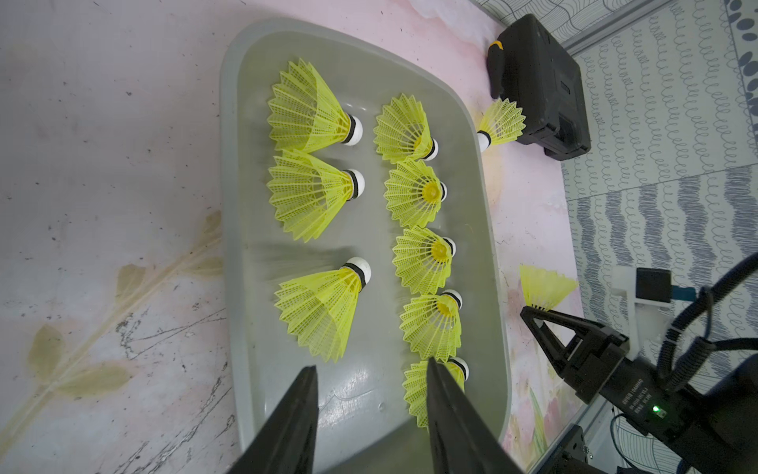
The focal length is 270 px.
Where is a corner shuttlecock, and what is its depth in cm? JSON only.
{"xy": [404, 140], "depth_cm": 27.7}
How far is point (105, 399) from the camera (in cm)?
15.0
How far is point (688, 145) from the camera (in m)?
0.505
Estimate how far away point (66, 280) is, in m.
0.147
